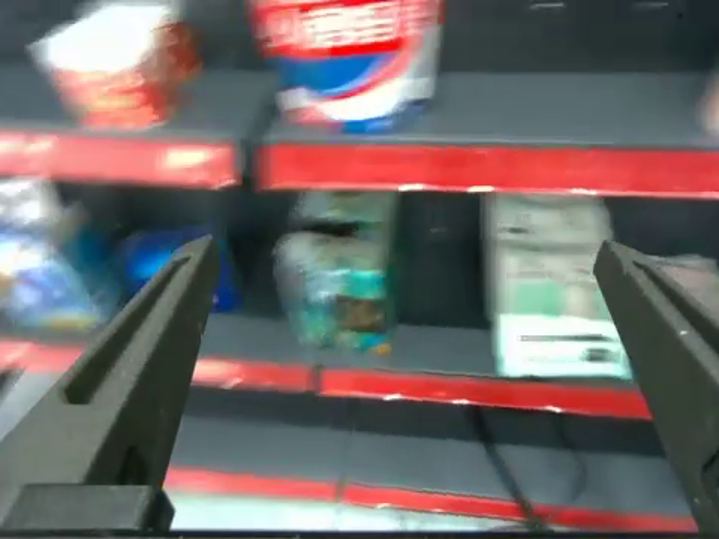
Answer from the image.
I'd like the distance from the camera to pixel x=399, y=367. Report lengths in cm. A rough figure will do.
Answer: Looks like 71 cm.
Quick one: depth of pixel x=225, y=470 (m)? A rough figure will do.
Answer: The camera is 0.94 m from pixel x=225, y=470.
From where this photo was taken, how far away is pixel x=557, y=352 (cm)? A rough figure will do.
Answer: Estimated at 68 cm.
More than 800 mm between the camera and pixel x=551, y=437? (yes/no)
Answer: yes
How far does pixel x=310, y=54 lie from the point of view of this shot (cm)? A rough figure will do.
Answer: Pixel x=310, y=54 sits about 41 cm away.
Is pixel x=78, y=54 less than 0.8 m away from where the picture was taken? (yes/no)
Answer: yes
